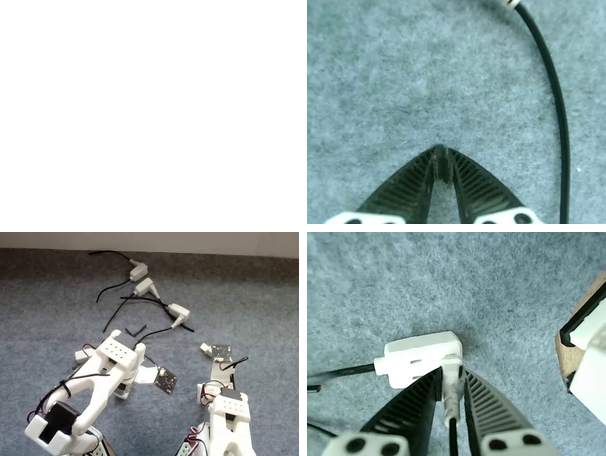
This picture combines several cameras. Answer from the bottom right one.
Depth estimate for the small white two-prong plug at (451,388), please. 121 mm
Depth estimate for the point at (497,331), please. 157 mm
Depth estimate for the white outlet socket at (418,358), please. 137 mm
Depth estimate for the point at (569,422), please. 221 mm
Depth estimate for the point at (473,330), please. 153 mm
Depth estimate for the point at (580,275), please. 150 mm
